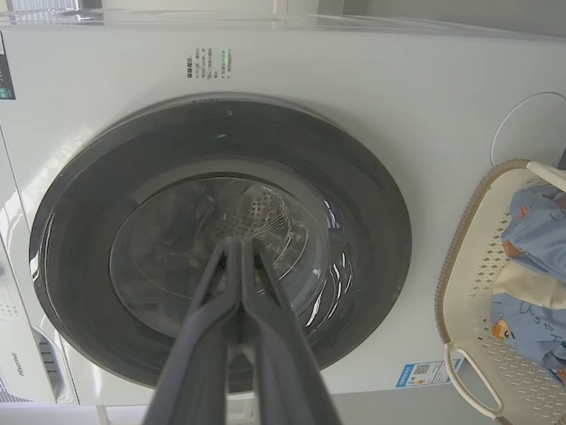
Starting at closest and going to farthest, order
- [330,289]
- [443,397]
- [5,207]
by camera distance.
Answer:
[5,207], [330,289], [443,397]

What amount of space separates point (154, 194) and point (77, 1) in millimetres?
1044

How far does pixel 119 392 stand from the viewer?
1.977ft

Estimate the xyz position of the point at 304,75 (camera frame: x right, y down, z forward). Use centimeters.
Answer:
(2.0, -14.4, 40.8)

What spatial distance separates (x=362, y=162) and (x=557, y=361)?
1.131 ft

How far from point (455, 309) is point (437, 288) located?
39 mm

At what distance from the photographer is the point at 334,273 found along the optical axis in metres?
0.539

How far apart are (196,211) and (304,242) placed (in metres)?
0.161

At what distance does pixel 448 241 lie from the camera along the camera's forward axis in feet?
1.841

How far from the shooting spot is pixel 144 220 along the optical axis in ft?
1.514

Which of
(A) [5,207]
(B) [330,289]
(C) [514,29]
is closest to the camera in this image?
(A) [5,207]

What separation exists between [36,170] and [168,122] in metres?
0.182

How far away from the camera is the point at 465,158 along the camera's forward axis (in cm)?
49.9

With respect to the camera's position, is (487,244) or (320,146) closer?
(320,146)

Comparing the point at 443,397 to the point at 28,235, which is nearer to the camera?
the point at 28,235

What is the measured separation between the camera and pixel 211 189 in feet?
1.578

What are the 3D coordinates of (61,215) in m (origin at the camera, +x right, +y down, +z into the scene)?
(-0.240, 0.003, 0.380)

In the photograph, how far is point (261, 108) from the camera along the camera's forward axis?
0.368 m

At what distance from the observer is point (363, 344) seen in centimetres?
64.1

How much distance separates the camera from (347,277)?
533 millimetres

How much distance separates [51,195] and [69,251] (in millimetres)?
81

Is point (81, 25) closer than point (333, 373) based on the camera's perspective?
Yes

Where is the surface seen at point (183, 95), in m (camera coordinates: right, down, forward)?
(-0.106, -0.124, 0.393)
